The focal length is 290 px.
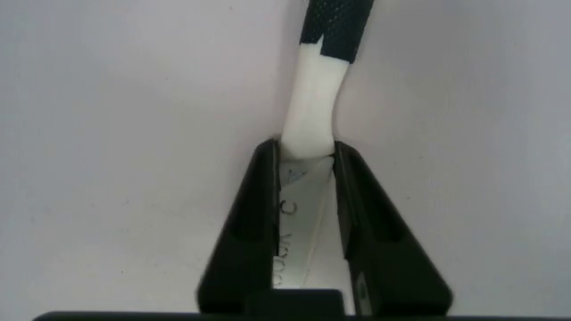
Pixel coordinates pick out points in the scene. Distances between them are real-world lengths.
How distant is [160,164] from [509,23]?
0.492ft

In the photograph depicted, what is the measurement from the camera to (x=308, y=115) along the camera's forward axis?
0.11m

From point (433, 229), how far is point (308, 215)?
58mm

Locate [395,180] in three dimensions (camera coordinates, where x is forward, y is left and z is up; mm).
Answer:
(123, -47, -9)

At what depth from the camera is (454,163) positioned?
0.404ft

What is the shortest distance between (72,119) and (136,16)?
0.05 m

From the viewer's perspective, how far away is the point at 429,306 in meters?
0.06

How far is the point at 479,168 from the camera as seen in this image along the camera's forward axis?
124 mm

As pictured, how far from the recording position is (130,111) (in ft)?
0.38

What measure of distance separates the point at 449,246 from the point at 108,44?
0.17m

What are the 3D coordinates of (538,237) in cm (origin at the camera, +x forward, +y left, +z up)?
(13.0, -11.4, -3.5)

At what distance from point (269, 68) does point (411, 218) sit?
8.8 cm

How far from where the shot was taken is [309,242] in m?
0.12

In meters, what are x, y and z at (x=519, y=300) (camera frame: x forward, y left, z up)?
(0.136, -0.110, -0.066)

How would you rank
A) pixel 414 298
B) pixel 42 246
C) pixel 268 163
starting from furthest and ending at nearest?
pixel 42 246, pixel 268 163, pixel 414 298

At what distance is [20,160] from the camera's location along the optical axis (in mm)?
119

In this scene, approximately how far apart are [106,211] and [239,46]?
0.291ft

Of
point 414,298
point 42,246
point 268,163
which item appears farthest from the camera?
point 42,246

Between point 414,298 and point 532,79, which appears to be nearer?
point 414,298

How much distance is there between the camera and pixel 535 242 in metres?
0.13

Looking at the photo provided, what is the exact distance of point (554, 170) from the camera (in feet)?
0.41

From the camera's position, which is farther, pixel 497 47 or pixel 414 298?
pixel 497 47

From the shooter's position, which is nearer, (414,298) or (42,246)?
(414,298)
